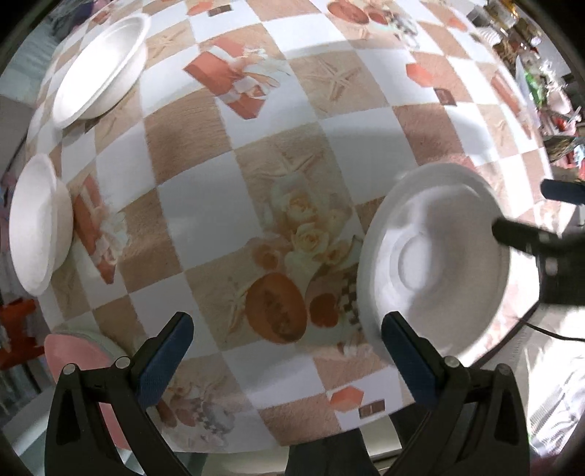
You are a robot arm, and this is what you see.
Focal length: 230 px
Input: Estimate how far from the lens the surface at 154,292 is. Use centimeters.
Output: 18.5 cm.
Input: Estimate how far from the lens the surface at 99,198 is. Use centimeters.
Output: 17.1 cm.
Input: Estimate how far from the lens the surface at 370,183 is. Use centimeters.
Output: 18.0 cm.
